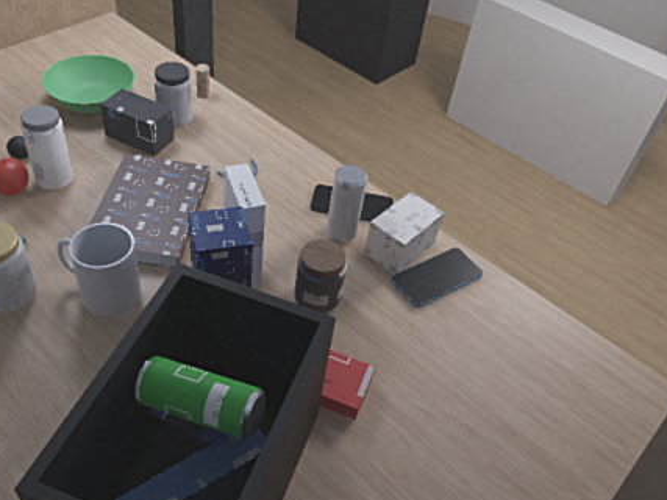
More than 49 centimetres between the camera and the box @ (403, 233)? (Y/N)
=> Y.
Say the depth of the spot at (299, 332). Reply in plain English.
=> The camera's distance to the spot at (299, 332) comes out to 77.0 centimetres.
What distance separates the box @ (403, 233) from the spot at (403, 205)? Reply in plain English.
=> The box @ (403, 233) and the spot at (403, 205) are 6.8 centimetres apart.
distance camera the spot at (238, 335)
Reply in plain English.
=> Measured from the camera, the spot at (238, 335) is 81.6 centimetres away.
